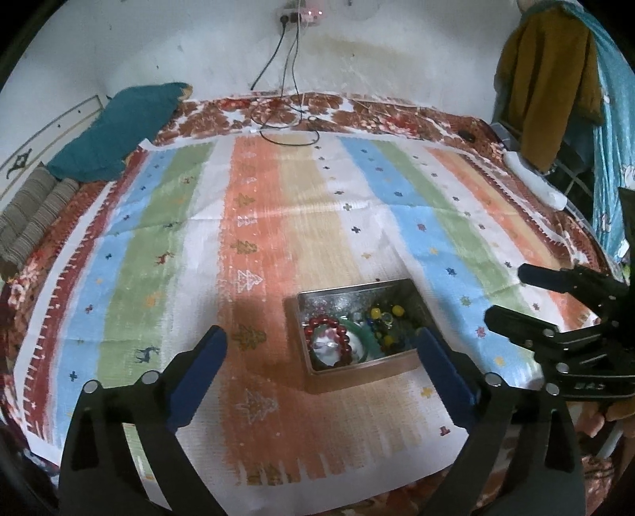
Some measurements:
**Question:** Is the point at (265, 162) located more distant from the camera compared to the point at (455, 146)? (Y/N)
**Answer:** N

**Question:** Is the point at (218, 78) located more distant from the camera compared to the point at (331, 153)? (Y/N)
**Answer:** Y

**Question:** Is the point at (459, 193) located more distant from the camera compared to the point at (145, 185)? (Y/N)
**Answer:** Y

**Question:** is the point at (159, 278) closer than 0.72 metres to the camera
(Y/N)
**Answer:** Y

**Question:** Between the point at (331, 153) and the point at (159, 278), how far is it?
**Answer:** 0.532 metres

